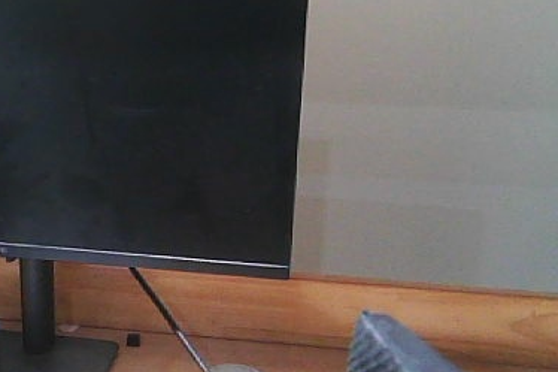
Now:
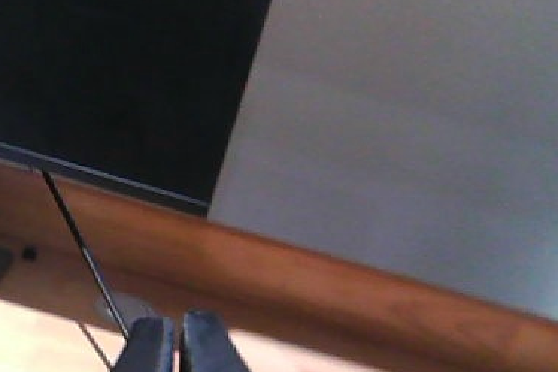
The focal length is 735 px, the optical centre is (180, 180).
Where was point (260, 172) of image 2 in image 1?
[351, 205]
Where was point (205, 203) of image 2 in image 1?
[284, 266]
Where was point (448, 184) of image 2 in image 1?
[552, 177]
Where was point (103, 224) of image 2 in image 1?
[198, 298]
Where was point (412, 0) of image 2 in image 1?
[466, 3]
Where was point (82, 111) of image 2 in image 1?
[148, 202]
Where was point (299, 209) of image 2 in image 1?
[400, 234]
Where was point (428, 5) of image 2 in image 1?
[484, 3]
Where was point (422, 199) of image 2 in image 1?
[528, 197]
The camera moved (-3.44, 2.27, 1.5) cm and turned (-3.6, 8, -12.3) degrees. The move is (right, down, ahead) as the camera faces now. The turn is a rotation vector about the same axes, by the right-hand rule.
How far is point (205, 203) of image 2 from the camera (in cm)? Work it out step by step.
In image 1: (284, 266)
Lens distortion: small
Corrected for the turn = (284, 266) rotated by (3.6, -8, 12.3) degrees = (166, 228)
Parallax in x = 166 - 205 = -39 px
Pixels from centre = 166 - 180 = -14 px
Depth = (focal length · move right - pixels from centre · move ahead) / parallax = (735 · (-3.44) - (-14) · 1.5) / (-39) = (-2528.4 - (-21)) / (-39) = -2507.4 / (-39) = 64.3 cm
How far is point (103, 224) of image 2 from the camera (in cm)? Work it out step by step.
In image 1: (198, 298)
Lens distortion: small
Corrected for the turn = (198, 298) rotated by (3.6, -8, 12.3) degrees = (75, 242)
Parallax in x = 75 - 103 = -28 px
Pixels from centre = 75 - 180 = -105 px
Depth = (focal length · move right - pixels from centre · move ahead) / parallax = (735 · (-3.44) - (-105) · 1.5) / (-28) = (-2528.4 - (-157.5)) / (-28) = -2370.9 / (-28) = 84.7 cm
